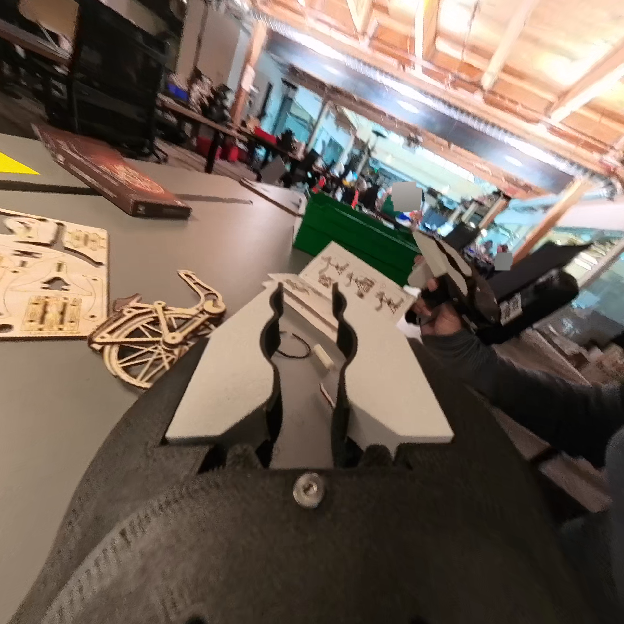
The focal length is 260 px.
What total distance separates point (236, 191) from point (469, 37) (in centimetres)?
589.4

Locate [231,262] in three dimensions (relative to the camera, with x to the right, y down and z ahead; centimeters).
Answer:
(-10.9, -6.7, 35.5)

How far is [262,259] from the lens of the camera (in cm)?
40.7

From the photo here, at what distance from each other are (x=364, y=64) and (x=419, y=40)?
111.2cm

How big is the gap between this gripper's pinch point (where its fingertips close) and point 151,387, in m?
0.097

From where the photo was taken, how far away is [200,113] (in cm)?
290.4

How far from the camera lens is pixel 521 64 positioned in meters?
4.088

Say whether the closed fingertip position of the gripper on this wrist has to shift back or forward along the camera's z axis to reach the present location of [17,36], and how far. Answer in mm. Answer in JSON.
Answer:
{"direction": "forward", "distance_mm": 1167}

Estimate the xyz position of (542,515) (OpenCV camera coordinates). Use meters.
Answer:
(0.046, 0.040, 0.052)

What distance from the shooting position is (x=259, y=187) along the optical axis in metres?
0.861

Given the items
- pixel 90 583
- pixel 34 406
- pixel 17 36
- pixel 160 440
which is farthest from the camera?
pixel 17 36

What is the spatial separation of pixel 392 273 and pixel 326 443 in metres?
0.444

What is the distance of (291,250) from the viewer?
510 millimetres

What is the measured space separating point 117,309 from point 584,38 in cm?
564.4

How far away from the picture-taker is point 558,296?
0.283 metres

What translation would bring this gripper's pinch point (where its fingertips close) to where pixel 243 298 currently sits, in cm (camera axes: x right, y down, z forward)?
(-7.7, 0.0, 14.2)

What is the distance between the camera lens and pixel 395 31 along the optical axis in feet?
15.333

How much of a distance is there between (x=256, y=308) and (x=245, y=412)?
2.03 inches

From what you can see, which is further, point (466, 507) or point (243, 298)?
point (243, 298)

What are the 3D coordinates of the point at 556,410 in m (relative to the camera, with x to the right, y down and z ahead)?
(0.326, 0.131, 0.349)

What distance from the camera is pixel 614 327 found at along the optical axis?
4247 millimetres

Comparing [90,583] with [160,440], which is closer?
[90,583]

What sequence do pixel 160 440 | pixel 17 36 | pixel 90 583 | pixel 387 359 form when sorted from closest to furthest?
pixel 90 583 → pixel 160 440 → pixel 387 359 → pixel 17 36

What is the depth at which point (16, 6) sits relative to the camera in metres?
1.491

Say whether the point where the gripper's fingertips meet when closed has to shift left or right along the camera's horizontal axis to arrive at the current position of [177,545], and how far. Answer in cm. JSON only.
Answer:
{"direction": "left", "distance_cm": 2.2}

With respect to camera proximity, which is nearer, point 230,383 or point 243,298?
point 230,383

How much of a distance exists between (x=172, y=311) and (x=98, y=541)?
17.3cm
